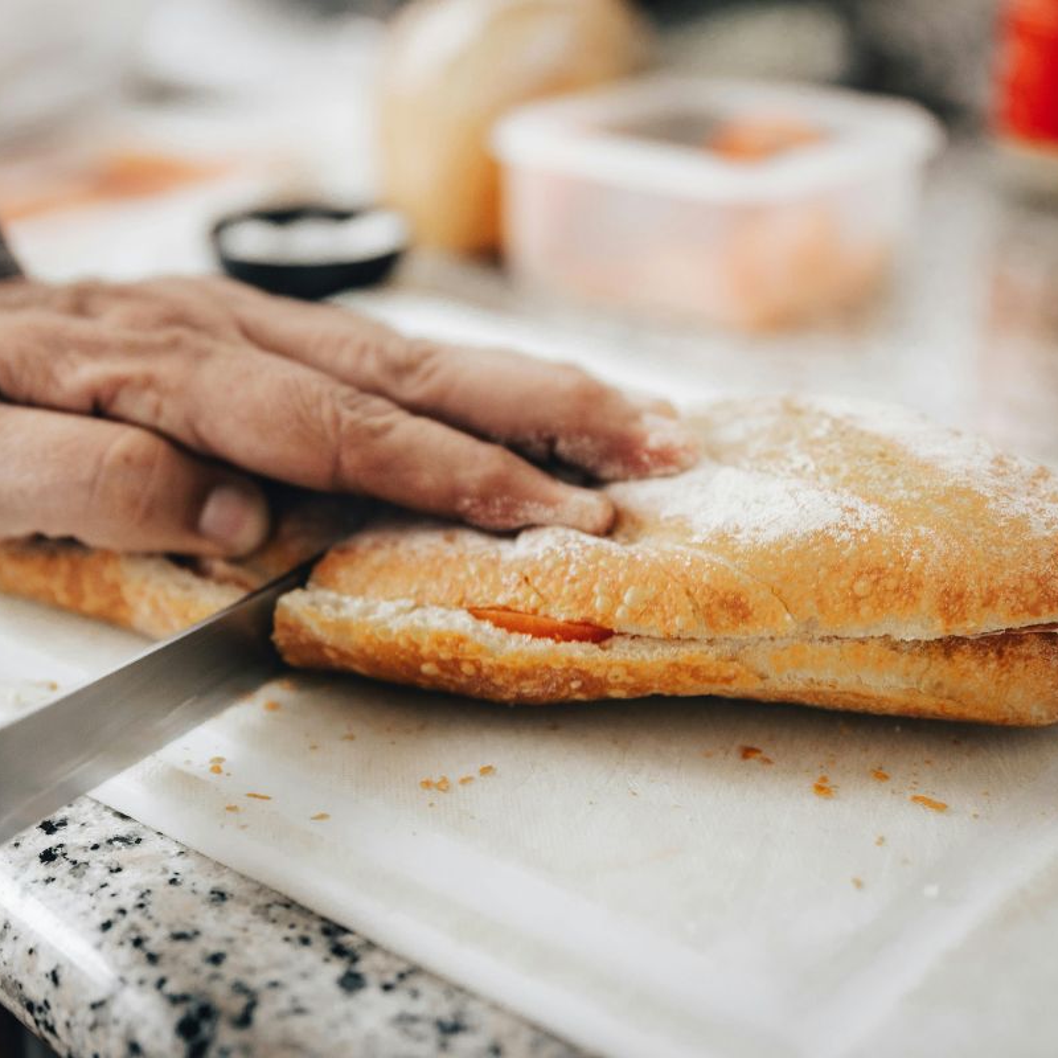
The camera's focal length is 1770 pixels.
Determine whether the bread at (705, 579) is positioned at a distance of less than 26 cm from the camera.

No.

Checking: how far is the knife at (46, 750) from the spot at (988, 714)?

Roughly 19.3 cm.

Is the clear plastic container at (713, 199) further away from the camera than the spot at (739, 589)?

Yes.

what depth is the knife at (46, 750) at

Roughly 34.8 cm.

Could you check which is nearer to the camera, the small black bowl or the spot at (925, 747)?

The spot at (925, 747).

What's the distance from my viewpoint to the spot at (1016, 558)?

Roughly 36.2 cm.

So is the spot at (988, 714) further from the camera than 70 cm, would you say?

No.

